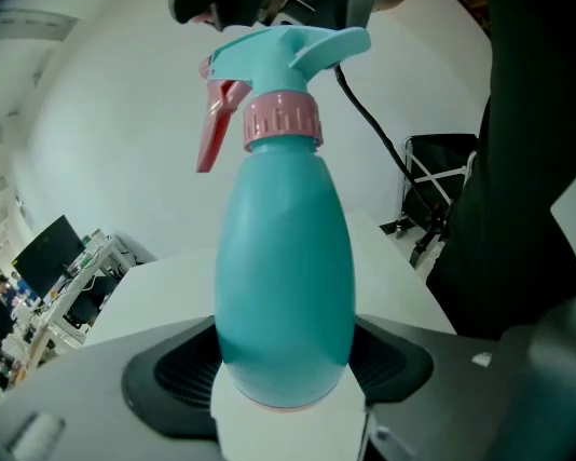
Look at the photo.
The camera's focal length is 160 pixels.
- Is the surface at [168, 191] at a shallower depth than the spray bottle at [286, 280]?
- No
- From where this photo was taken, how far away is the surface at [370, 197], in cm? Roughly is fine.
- 110 cm from the camera.
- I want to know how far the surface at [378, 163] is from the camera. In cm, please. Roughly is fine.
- The camera is 96 cm from the surface at [378, 163].
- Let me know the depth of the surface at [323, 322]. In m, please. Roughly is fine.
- About 0.05 m.
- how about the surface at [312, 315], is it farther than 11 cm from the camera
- No
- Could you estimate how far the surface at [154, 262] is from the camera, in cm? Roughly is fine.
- Roughly 43 cm.
